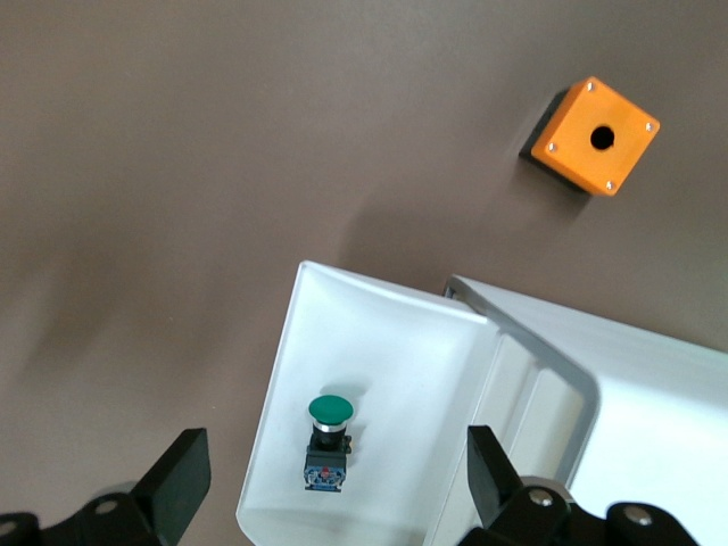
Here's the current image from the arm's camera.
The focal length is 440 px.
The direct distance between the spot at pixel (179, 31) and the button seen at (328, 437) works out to 39.4 centimetres.
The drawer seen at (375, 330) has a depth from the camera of 38.5 centimetres.
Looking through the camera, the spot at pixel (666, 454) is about 19.8 centimetres away.
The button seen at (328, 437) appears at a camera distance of 37.0 centimetres.
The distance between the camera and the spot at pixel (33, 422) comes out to 48.4 centimetres.
